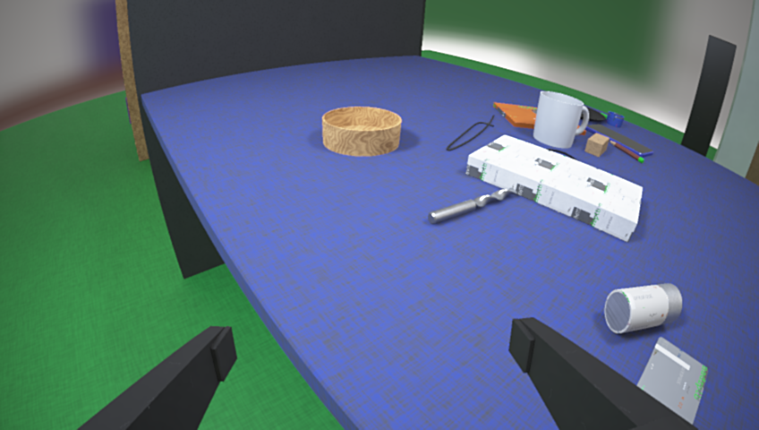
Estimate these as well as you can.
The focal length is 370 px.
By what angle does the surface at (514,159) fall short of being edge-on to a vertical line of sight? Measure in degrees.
90°
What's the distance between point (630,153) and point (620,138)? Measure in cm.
8.3 centimetres
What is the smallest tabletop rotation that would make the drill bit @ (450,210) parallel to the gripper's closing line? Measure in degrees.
30°
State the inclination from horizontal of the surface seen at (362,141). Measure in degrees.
89°
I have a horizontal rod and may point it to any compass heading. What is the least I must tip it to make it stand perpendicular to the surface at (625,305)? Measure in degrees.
2°
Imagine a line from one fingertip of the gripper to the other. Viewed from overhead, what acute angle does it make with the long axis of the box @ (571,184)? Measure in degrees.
42°
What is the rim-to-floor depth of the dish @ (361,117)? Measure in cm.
2.9 centimetres
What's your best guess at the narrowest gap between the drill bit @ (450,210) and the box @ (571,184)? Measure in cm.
0.5 centimetres
